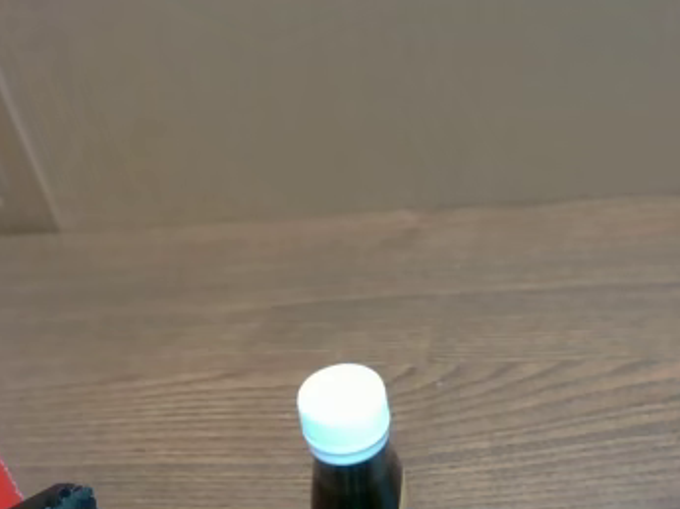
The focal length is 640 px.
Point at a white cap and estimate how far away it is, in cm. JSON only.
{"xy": [342, 399], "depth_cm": 20.9}
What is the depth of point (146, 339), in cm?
46.3
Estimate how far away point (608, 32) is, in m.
0.526
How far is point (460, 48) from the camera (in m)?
0.540
